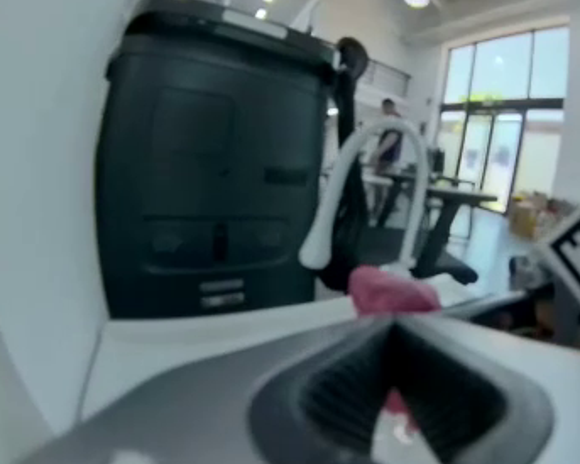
From the viewpoint of this photo, point (278, 160) is 23.3 in away.
Comparing point (169, 217) and point (357, 27), the smaller distance from the camera belongs to point (169, 217).
The camera sees point (565, 83) at a depth of 89.4 in.
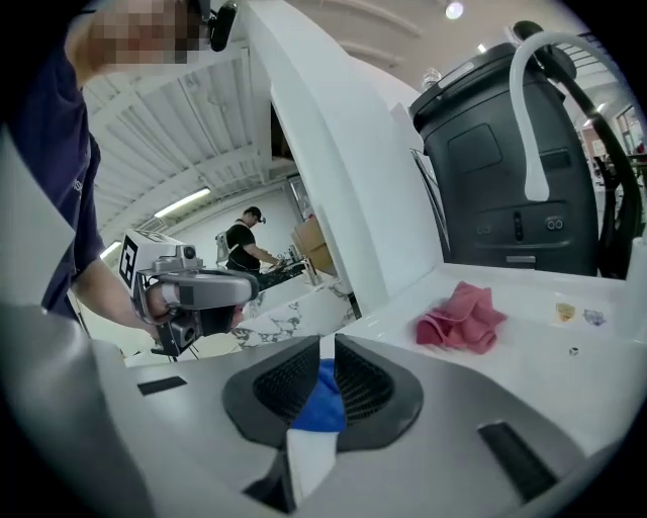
From the viewpoint of this photo, point (363, 360) is 2.9 in away.
Comparing point (273, 305) and point (272, 162), the smaller distance from the camera belongs to point (273, 305).
The camera sees point (390, 193) at a depth of 12.9 in.
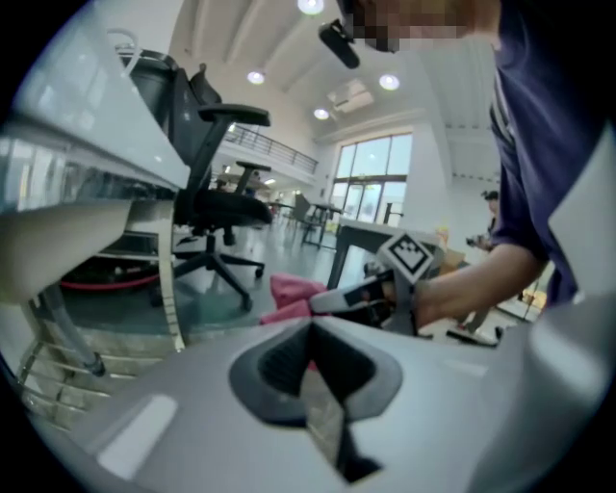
From the viewpoint of this photo, point (424, 169) is 123.3 in away.
Comparing point (318, 144) and point (218, 278), the smaller distance from the camera belongs to point (218, 278).
The camera sees point (365, 309) at a depth of 7.2 in.
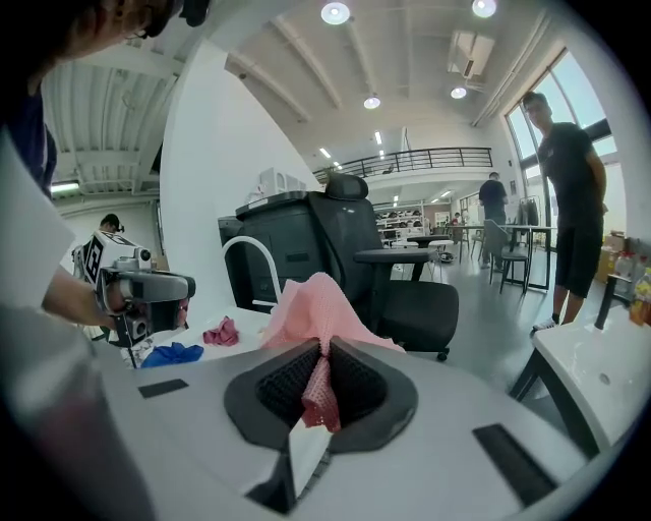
From the viewpoint of this photo, point (365, 154) is 199.7 in away.
Comparing point (241, 186) and point (321, 356), the smaller distance from the camera belongs to point (321, 356).
The camera sees point (390, 298) at a depth of 27.7 in.
